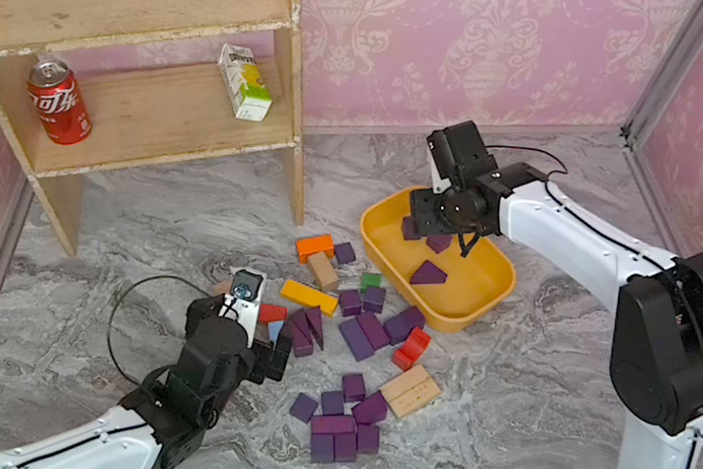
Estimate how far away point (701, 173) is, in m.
1.08
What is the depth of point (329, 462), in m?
0.83
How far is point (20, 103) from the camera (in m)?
0.85
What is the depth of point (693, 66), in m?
1.10
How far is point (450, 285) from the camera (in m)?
1.01
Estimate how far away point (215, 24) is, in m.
0.75
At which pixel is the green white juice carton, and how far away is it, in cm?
(244, 81), 92.4 cm
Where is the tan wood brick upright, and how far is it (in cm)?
(327, 278), 99.3 cm
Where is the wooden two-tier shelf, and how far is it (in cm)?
(141, 116), 95.9 cm
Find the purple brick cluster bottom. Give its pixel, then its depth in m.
(344, 429), 0.856 m
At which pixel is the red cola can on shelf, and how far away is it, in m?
(54, 93), 0.839 m
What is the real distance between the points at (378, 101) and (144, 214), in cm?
49.0
